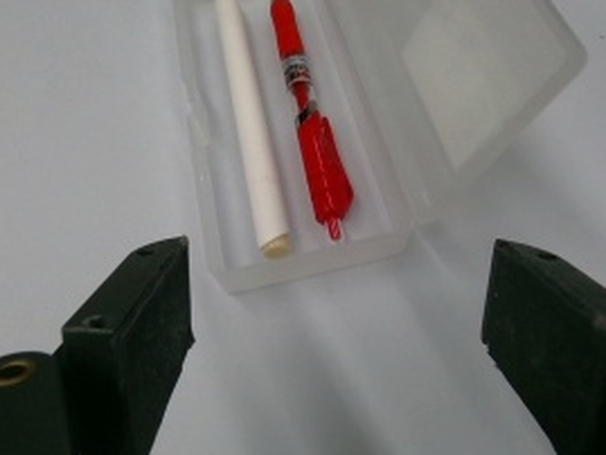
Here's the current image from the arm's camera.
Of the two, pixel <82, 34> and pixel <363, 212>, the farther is pixel <82, 34>.
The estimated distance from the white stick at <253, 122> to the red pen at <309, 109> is 2.6 centimeters.
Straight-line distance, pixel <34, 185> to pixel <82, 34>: 9.5 centimeters.
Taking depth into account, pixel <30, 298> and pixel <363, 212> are 13.4 centimeters apart.
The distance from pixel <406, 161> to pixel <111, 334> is 15.9 centimeters.
